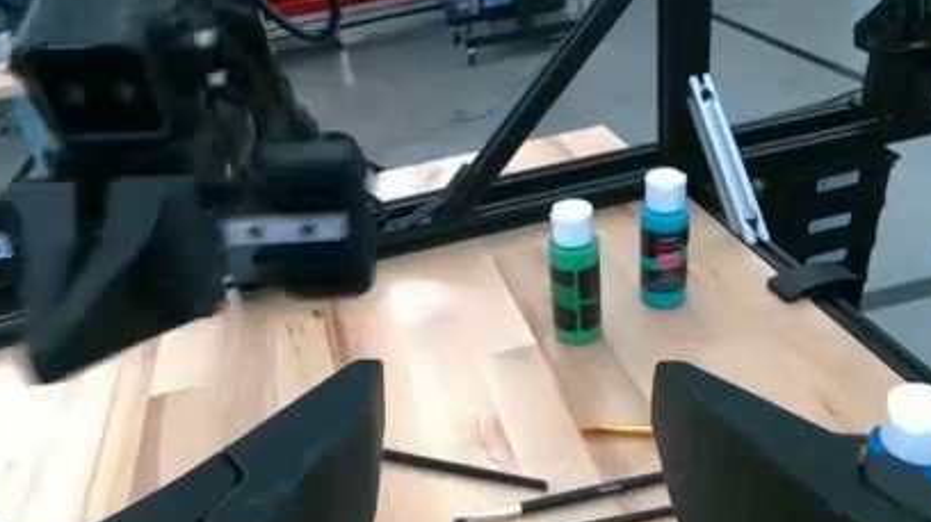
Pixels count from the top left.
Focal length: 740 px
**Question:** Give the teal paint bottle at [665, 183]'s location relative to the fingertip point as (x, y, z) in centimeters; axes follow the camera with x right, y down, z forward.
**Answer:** (13.0, -7.8, 38.5)

